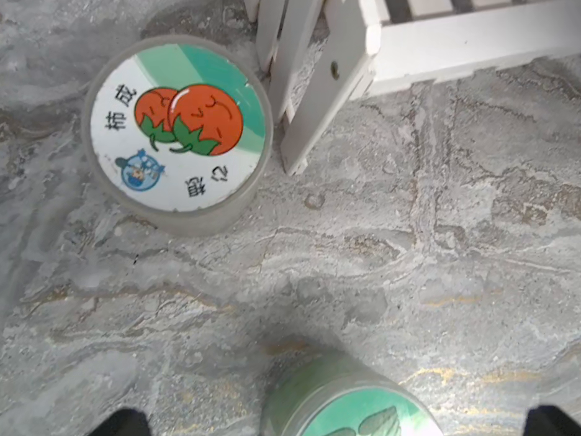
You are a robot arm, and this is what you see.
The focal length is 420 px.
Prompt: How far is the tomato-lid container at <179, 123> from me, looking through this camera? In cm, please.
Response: I'd say 18.9 cm.

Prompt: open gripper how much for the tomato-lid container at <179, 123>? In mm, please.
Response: Maybe 82 mm.

